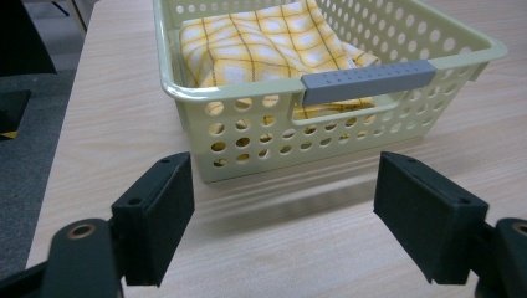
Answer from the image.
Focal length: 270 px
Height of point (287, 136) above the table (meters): 0.034
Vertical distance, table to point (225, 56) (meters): 0.059
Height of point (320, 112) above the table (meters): 0.028
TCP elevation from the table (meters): 0.069
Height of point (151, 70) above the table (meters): 0.000
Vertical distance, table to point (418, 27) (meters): 0.068
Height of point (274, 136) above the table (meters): 0.039
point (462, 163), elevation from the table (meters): 0.000
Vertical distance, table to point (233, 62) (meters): 0.058
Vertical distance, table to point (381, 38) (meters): 0.044
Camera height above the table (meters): 0.157
